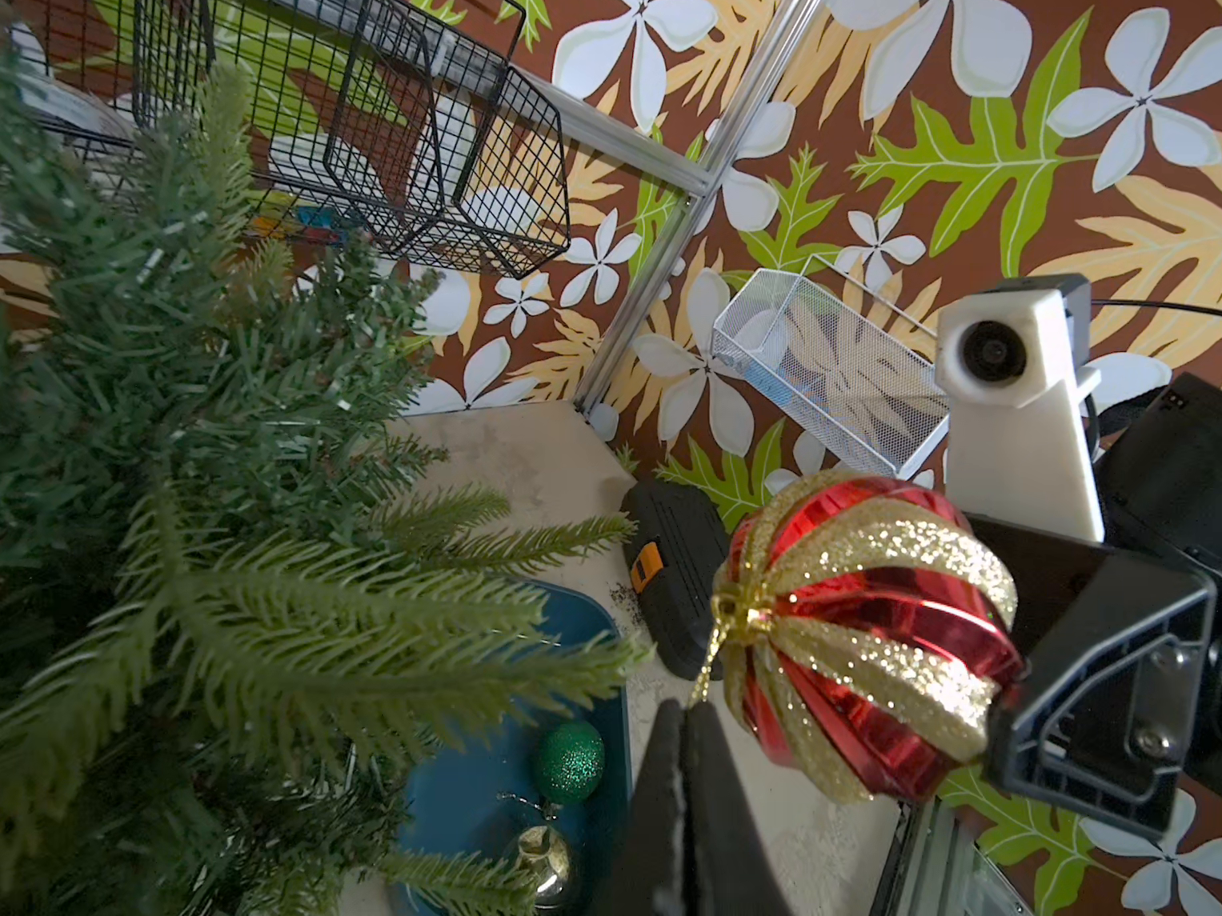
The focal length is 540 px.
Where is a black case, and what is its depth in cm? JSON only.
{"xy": [675, 514], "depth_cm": 70.7}
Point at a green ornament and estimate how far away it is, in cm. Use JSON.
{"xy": [568, 758], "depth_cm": 42.8}
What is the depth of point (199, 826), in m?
0.148
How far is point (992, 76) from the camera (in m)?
0.577
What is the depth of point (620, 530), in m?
0.208
